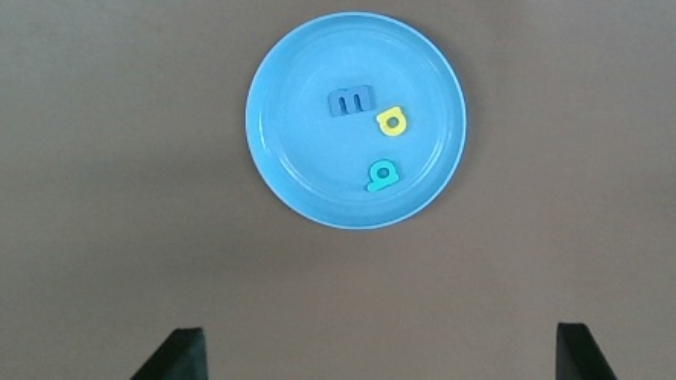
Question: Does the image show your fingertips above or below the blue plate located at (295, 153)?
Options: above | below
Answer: below

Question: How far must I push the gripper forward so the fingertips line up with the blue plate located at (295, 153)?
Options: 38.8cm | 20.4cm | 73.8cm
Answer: 38.8cm

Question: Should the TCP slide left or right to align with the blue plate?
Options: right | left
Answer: left

